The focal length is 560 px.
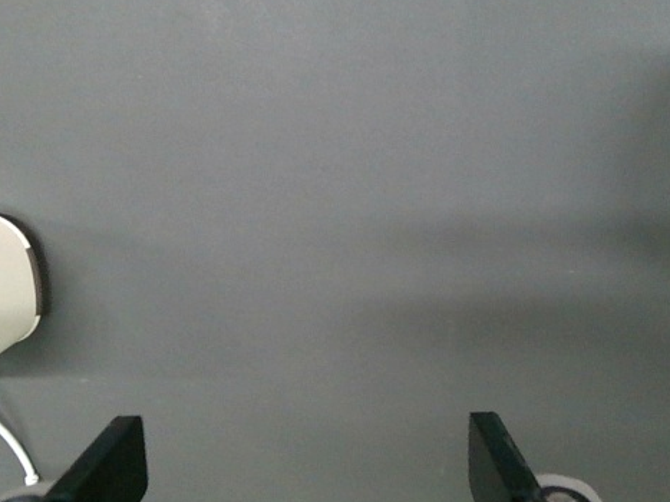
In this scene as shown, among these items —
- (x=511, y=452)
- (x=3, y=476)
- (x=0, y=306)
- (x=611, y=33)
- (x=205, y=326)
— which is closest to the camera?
(x=511, y=452)

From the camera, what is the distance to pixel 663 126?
1.544 feet

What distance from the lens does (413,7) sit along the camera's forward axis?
459 mm

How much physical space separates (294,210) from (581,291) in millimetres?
280

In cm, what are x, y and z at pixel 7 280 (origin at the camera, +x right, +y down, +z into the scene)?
(-29.2, 2.6, 49.9)

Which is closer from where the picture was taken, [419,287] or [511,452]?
[511,452]

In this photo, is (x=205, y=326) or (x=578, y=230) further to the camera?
(x=205, y=326)

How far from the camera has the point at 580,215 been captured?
0.498 metres

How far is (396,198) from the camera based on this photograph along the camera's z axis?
19.95 inches

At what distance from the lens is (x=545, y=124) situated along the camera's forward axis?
0.478 meters

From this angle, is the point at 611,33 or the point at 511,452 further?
the point at 611,33

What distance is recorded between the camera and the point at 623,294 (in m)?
0.517

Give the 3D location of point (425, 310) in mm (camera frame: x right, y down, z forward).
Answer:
(87, 57, 536)

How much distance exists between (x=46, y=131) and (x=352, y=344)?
0.352 m

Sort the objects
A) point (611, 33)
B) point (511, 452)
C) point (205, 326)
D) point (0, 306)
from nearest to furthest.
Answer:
point (511, 452) < point (611, 33) < point (0, 306) < point (205, 326)

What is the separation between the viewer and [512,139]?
1.586 ft

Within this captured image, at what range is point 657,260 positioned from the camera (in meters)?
0.505

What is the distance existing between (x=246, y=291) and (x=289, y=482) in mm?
223

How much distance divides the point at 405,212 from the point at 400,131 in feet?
0.243

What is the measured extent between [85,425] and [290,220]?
0.325 metres

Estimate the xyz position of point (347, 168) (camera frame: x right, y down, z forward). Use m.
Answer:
(0.012, -0.075, 0.502)

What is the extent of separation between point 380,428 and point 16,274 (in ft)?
1.251

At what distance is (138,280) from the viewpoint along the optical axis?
1.805 feet
